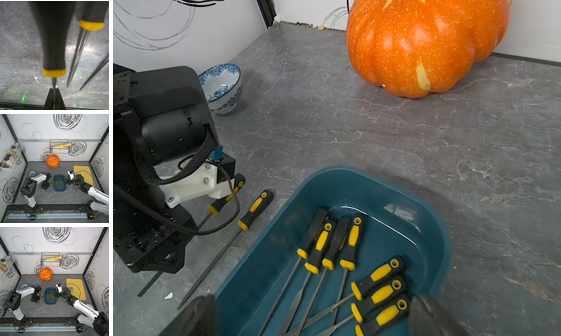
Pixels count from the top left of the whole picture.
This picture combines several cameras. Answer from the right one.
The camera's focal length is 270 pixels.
left/right distance from the fingertips to the storage box near (428, 236)
Answer in centimeters. Round it. Reply in plain English.
=> Looks like 11 cm right.
How far in the gripper's pointing direction does the storage box near (428, 236) lie beyond the fingertips? Answer in centimeters. Round it. Reply in plain English.
=> About 15 cm along the axis.
